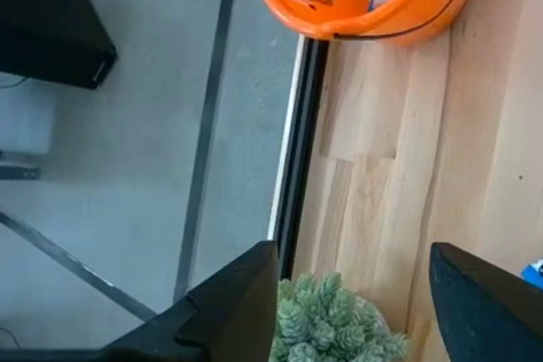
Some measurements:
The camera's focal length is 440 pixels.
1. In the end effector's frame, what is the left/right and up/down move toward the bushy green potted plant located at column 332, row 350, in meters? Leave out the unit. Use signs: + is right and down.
[0.002, 0.178]
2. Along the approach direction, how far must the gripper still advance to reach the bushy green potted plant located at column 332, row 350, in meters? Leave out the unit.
0.174
